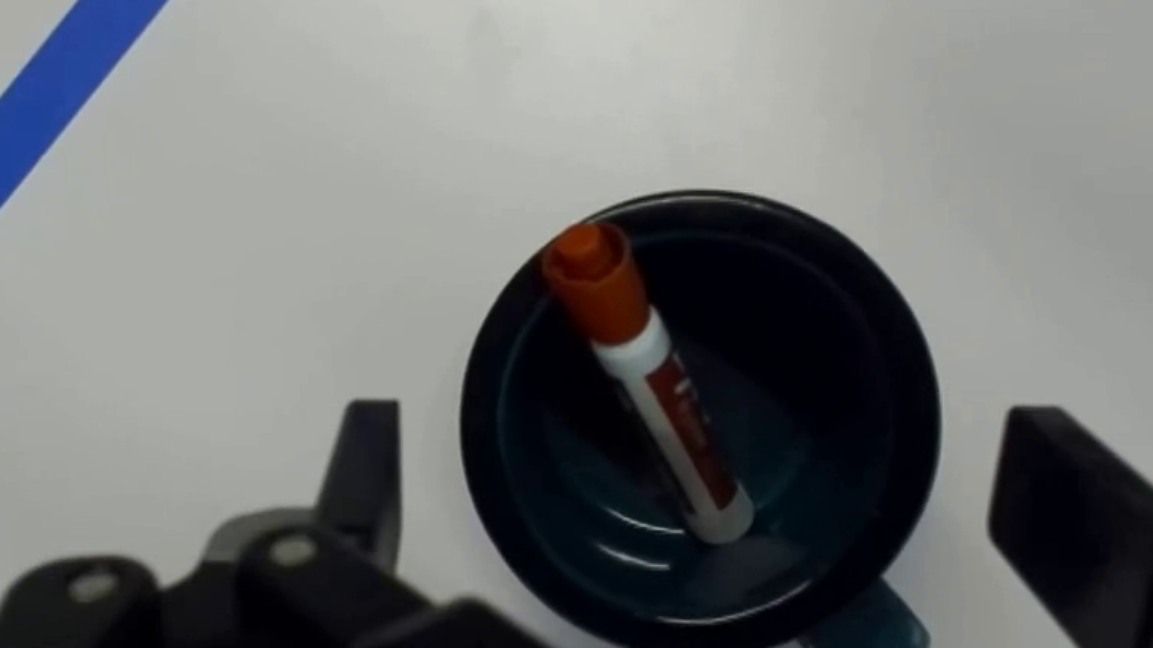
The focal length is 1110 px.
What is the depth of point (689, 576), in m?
0.28
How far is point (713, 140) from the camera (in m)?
0.33
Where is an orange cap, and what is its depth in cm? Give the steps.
Pixel: (593, 279)
Endpoints: (557, 298), (637, 271)
Size in pixels = sqrt((637 - 557)**2 + (298 - 271)**2) = 84 px
Actual size ~ 1.7 cm
Depth = focal length * actual size / size in pixels = 1110 * 1.7 / 84 = 22.5 cm
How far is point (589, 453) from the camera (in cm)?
31.5
